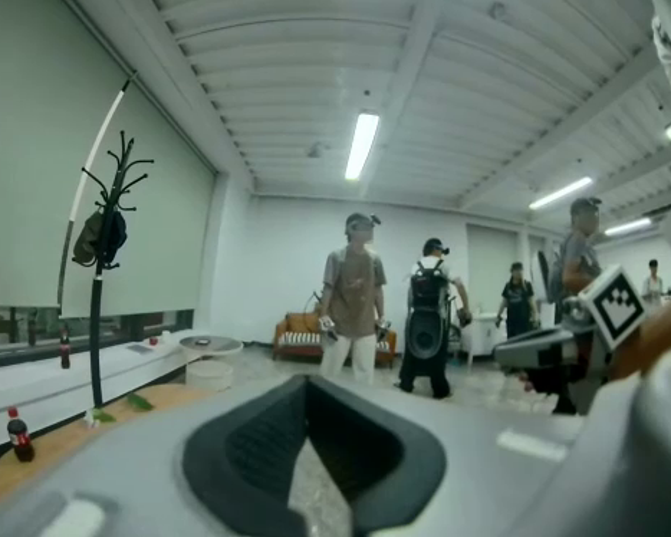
### Which object, the point at [155, 188] or the point at [483, 273], has more distance to the camera? Reply in plain English.
As for the point at [155, 188] and the point at [483, 273], the farther away is the point at [483, 273].

### how far away is the point at [155, 188] from the point at [483, 273]
Reply in plain English.
As the crow flies, the point at [483, 273] to the point at [155, 188] is 17.1 feet.

### how about the point at [243, 91], is it farther than 9.8 feet from the camera
Reply YES or NO.
NO

